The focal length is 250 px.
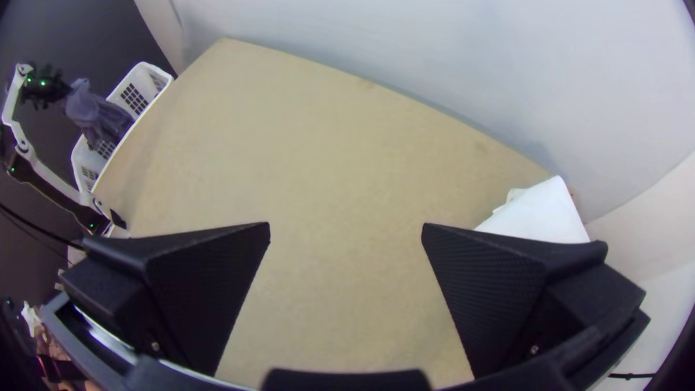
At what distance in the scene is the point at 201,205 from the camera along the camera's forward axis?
1.482ft

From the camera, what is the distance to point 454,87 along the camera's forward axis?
52.3 centimetres

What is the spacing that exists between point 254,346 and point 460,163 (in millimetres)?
530

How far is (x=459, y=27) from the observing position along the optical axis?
1.289 feet

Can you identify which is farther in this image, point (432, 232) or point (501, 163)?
point (501, 163)

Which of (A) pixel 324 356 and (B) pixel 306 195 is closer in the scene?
(A) pixel 324 356

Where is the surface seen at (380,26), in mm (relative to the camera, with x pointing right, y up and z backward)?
(72, 310, -487)

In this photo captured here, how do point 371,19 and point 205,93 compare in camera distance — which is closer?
point 371,19

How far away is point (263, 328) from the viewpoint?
346mm

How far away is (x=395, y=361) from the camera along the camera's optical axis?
31.4cm

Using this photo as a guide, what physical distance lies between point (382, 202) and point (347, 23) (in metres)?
0.416

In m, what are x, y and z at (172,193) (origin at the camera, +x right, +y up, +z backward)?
(-0.402, -0.063, -0.465)

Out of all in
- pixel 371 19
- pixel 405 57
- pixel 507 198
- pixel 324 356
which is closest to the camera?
pixel 324 356

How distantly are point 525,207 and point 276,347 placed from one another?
482 millimetres

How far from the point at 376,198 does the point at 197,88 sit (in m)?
0.601

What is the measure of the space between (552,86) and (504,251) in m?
0.517

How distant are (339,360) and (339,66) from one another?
692 mm

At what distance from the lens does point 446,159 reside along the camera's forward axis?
481mm

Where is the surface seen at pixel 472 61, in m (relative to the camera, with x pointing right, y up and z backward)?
(0.259, 0.219, -0.439)

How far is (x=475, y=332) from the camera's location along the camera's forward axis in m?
0.060

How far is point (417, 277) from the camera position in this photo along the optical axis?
382 mm

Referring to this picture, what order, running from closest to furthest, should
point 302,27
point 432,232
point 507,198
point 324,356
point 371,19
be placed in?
1. point 432,232
2. point 324,356
3. point 507,198
4. point 371,19
5. point 302,27

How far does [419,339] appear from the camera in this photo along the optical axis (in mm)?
331
